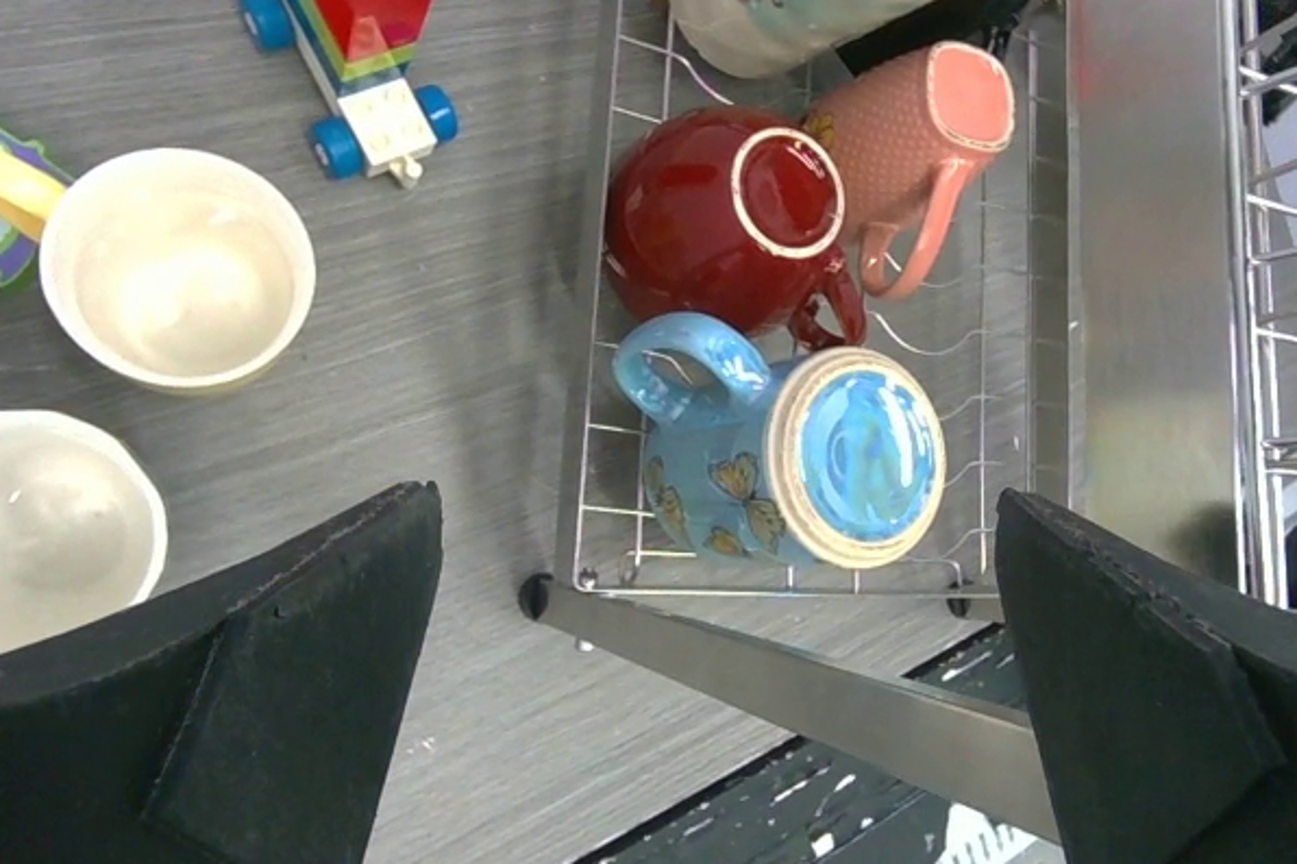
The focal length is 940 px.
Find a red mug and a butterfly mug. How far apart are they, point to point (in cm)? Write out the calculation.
Red mug: at (727, 199), depth ≈ 38.1 cm
Butterfly mug: at (791, 449), depth ≈ 34.1 cm
Offset in the image plane ≈ 10.1 cm
Depth offset = 38.1 − 34.1 = 4.0 cm
Distance = √(offset in the image plane² + depth offset²) = √(10.1² + 4.0²) = 10.9 cm
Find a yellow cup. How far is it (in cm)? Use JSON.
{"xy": [177, 249], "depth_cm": 38.4}
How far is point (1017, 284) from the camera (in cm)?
62.3
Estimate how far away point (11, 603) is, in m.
0.337
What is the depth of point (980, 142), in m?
0.416
